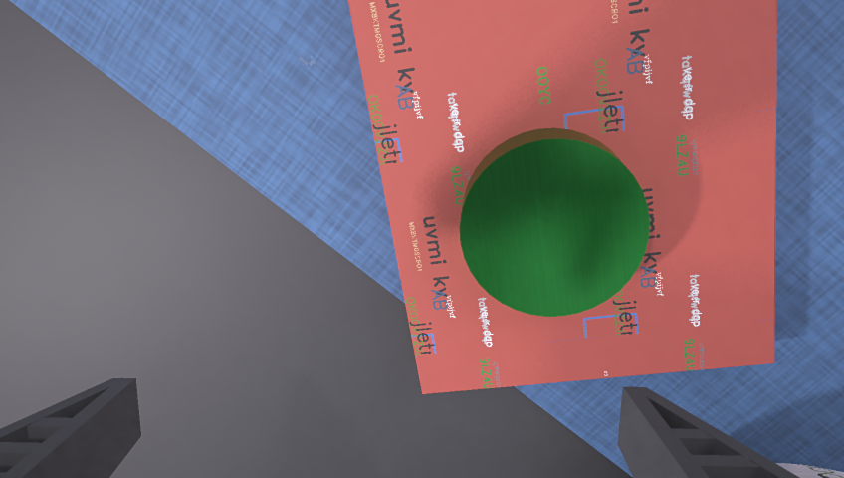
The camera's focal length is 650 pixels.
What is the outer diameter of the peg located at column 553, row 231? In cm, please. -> 4.7 centimetres.
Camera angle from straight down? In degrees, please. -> 20°.
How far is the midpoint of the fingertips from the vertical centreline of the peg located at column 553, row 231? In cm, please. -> 4.5 centimetres.
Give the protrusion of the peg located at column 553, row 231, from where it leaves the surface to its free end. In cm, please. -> 1.5 centimetres.
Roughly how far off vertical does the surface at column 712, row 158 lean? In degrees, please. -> 90°.
